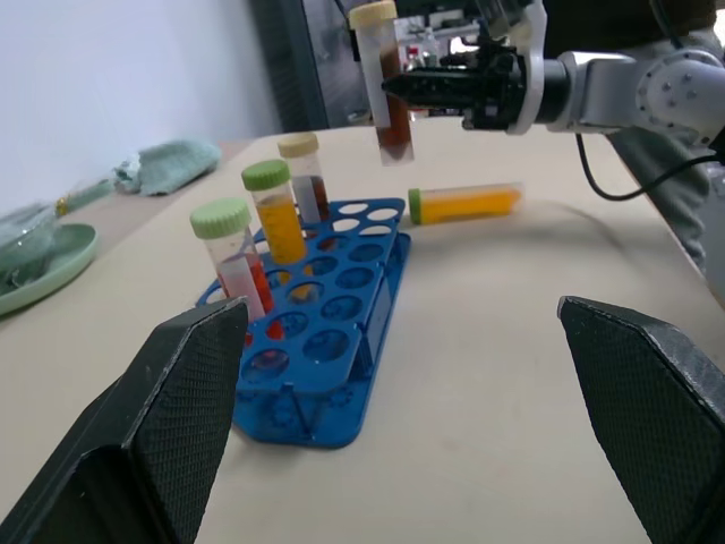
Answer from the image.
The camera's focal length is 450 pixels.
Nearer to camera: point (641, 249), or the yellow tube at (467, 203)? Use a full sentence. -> Comparing point (641, 249) and the yellow tube at (467, 203), the smaller distance from the camera belongs to point (641, 249).
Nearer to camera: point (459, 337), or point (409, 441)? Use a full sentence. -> Comparing point (459, 337) and point (409, 441), the smaller distance from the camera belongs to point (409, 441).
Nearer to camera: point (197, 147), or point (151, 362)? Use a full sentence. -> Comparing point (197, 147) and point (151, 362), the smaller distance from the camera belongs to point (151, 362).
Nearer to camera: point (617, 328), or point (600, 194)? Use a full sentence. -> Comparing point (617, 328) and point (600, 194), the smaller distance from the camera belongs to point (617, 328).
